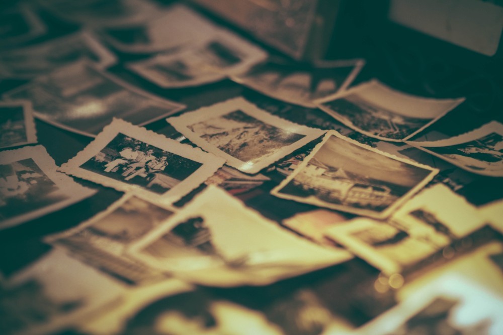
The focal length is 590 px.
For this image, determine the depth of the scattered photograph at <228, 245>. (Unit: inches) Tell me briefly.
Estimated at 10.7 inches.

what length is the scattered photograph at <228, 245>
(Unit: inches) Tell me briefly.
Estimated 3.7 inches.

